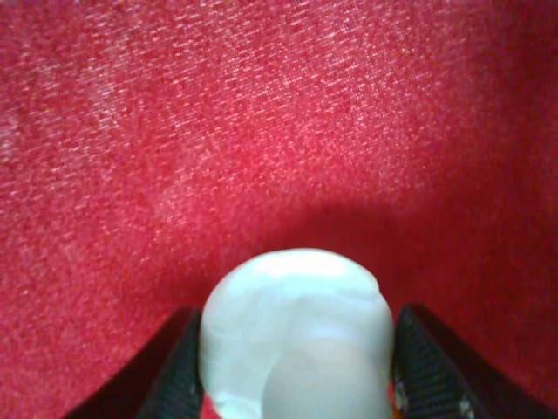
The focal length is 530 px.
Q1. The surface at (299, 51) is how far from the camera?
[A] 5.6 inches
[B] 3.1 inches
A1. [A]

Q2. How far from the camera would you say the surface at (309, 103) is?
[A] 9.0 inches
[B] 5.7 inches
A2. [B]

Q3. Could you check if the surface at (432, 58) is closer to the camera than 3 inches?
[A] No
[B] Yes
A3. [A]

